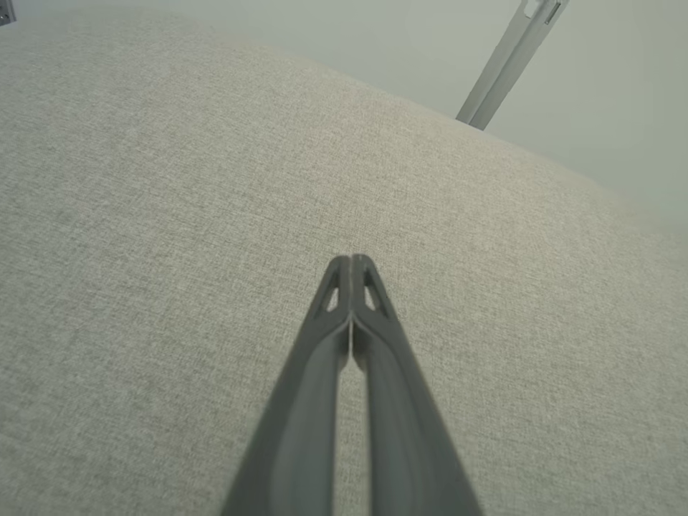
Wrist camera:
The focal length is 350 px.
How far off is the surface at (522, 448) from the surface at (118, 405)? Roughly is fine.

17 cm.

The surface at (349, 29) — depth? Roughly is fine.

63 cm.

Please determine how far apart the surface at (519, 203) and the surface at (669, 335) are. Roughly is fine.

14 cm.

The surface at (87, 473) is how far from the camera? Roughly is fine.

12 cm.

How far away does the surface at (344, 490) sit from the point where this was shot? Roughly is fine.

14 cm.

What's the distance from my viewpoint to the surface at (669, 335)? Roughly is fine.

24 cm.

